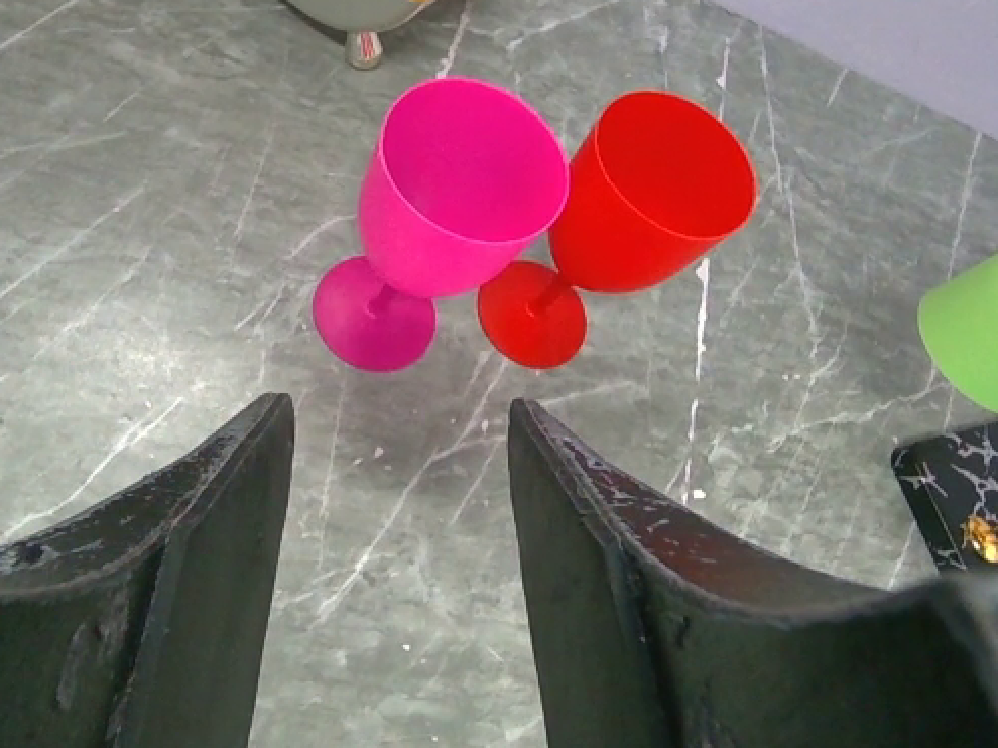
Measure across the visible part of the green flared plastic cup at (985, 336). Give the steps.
Actual span ≈ 7.9 cm
Edge pixels: (985, 261), (985, 408)
Apparent span = 408 − 261 = 147 px
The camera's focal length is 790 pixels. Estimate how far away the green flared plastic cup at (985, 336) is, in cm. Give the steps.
Distance = focal length × actual span / apparent span = 790 × 7.9 / 147 = 42.5 cm
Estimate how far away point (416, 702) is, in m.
0.393
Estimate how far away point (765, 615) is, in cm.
5.4
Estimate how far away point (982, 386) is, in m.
0.418
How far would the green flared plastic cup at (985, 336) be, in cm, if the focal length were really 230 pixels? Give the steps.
Distance = focal length × actual span / apparent span = 230 × 7.9 / 147 = 12.4 cm
